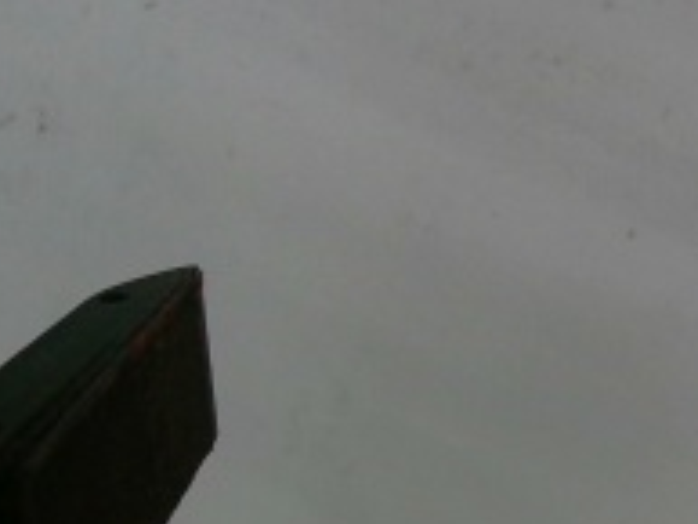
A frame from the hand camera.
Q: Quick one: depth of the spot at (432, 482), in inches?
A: The camera is 10.5 inches from the spot at (432, 482).
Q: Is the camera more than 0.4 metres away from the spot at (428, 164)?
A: no
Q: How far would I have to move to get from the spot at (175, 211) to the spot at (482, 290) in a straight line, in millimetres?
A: I'd say 110 millimetres.
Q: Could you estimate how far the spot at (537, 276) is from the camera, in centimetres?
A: 24.8 centimetres or so.
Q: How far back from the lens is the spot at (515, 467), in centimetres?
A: 25.7 centimetres from the camera.
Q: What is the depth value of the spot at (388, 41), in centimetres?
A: The camera is 25.4 centimetres from the spot at (388, 41).
